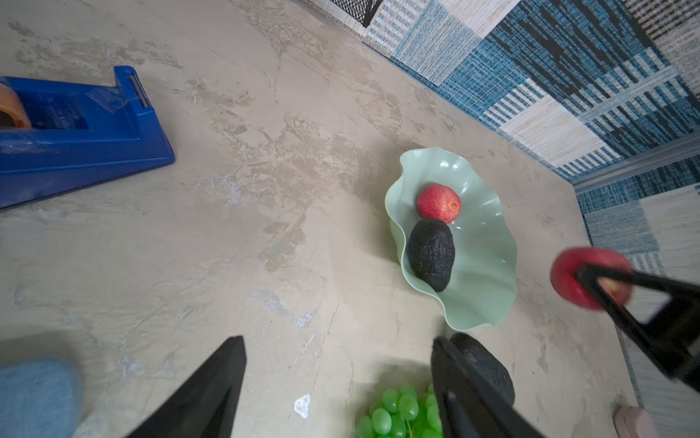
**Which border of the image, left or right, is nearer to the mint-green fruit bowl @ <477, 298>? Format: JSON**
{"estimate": "right"}

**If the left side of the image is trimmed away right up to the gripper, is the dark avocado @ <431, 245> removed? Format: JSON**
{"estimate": "no"}

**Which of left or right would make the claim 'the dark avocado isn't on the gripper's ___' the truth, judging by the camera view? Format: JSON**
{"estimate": "left"}

